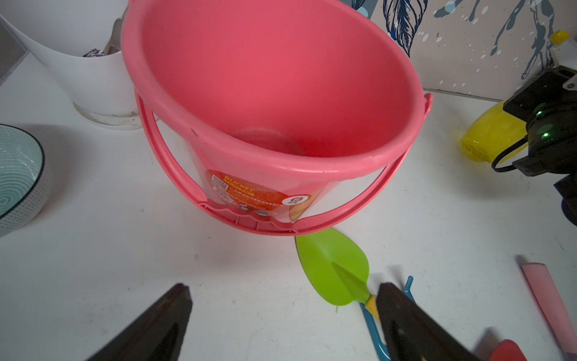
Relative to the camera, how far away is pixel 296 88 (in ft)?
0.892

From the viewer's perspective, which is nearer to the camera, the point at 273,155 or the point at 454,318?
the point at 273,155

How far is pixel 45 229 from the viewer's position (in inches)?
8.21

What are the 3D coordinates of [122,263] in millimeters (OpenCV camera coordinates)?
(-168, 84, 210)

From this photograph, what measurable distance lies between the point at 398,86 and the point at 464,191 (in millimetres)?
328

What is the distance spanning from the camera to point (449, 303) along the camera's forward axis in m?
0.266

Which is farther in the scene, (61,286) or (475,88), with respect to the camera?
(475,88)

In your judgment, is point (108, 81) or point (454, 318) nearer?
point (108, 81)

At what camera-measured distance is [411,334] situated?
0.071 metres

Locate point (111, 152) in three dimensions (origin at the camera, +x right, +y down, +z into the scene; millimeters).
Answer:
(-225, -28, 263)

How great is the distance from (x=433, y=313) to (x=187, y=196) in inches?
12.56

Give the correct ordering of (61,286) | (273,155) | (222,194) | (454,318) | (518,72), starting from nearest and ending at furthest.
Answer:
1. (273,155)
2. (222,194)
3. (61,286)
4. (454,318)
5. (518,72)

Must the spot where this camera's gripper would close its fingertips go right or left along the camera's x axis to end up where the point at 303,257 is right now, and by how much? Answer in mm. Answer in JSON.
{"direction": "right", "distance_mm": 23}

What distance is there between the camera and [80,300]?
0.189 meters

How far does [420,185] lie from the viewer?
35.7cm

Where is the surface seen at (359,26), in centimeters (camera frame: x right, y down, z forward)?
(7.6, -14.2, 20.5)

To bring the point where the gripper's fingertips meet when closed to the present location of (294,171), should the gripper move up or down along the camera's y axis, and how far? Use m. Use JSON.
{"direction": "up", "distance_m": 0.053}

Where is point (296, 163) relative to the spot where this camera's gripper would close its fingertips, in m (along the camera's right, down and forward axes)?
(0.005, -0.056, 0.000)

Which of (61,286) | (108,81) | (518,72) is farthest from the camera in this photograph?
(518,72)

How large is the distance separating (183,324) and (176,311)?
0.011 meters

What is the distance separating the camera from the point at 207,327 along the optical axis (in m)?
0.200

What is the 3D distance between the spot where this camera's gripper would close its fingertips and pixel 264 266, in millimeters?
153

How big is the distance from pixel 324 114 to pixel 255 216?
6.28 inches

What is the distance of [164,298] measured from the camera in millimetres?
82

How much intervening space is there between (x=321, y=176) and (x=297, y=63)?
0.203 meters

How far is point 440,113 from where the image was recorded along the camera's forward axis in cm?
48.5

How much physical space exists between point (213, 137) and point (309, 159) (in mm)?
45
